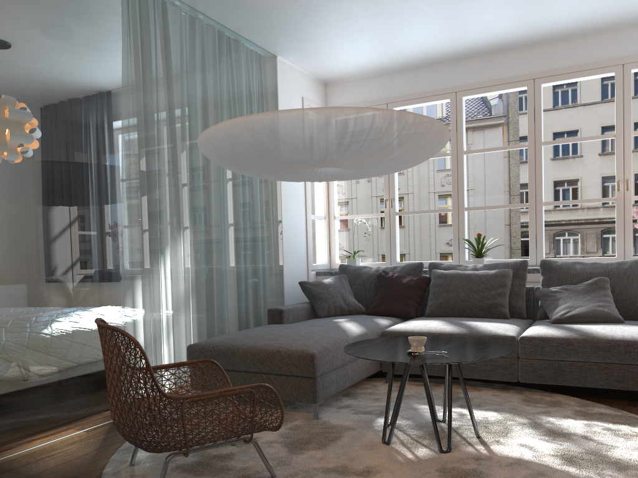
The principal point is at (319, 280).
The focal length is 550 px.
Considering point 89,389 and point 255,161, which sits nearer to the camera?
point 255,161

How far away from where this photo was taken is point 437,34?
4610 mm

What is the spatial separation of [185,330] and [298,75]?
9.36 feet

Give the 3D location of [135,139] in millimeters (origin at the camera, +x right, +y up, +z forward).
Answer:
(-1166, 899, 3500)

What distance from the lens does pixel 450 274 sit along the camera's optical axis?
455cm

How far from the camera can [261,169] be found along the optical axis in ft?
10.2

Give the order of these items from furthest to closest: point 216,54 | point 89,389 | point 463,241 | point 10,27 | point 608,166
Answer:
point 608,166 > point 463,241 > point 216,54 > point 89,389 > point 10,27

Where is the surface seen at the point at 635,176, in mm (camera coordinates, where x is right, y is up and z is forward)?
(29257, 9628, 50980)

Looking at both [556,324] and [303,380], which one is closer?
[303,380]

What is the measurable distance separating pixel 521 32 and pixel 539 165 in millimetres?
1120

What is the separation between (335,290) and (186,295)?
1.42 metres

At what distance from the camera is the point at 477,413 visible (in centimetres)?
322

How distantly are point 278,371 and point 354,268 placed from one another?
6.66ft

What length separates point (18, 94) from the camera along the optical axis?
9.22ft

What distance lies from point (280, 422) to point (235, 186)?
2548mm

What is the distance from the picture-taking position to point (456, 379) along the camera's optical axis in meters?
4.17

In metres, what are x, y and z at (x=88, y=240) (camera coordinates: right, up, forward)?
(-1.33, 0.23, 3.18)

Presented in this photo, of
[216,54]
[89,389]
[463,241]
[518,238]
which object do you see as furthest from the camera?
[518,238]

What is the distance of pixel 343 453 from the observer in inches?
103

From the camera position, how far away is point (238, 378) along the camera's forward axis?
11.3 feet

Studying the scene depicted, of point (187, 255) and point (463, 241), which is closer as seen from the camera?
point (187, 255)

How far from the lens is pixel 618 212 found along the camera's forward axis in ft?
15.1

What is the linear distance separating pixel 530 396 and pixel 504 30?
300cm
